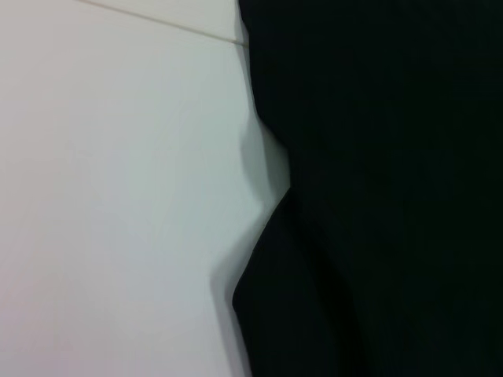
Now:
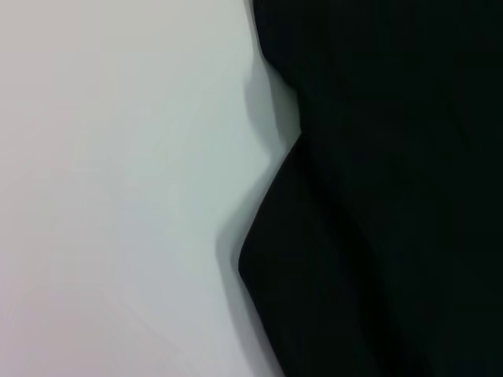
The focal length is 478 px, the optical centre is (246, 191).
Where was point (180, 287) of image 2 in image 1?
[178, 321]
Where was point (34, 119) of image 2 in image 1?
[54, 164]
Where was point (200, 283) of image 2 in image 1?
[196, 318]
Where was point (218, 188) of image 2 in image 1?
[215, 232]
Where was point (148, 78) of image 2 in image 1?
[156, 130]
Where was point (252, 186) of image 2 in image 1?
[244, 231]
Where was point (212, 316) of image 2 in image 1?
[205, 349]
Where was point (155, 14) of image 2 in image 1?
[163, 74]
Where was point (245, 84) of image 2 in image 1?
[241, 139]
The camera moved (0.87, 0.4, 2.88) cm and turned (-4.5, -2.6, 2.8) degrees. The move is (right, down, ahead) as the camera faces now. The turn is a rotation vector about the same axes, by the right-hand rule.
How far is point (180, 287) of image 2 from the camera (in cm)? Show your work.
Match in image 1: (178, 321)
Lens distortion: small
Without the rotation = (178, 321) rotated by (4.5, 2.6, -2.8) degrees = (206, 283)
Parallax in x = 206 - 180 = 26 px
Pixels from centre = 206 - 246 = -40 px
Depth = (focal length · move right - pixels from centre · move ahead) / parallax = (478 · 0.87 - (-40) · 2.88) / 26 = (415.86 - (-115.2)) / 26 = 531.06 / 26 = 20.4 cm
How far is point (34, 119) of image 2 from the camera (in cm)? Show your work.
Match in image 1: (54, 164)
Lens distortion: small
Without the rotation = (54, 164) rotated by (4.5, 2.6, -2.8) degrees = (76, 136)
Parallax in x = 76 - 34 = 42 px
Pixels from centre = 76 - 246 = -170 px
Depth = (focal length · move right - pixels from centre · move ahead) / parallax = (478 · 0.87 - (-170) · 2.88) / 42 = (415.86 - (-489.6)) / 42 = 905.46 / 42 = 21.6 cm
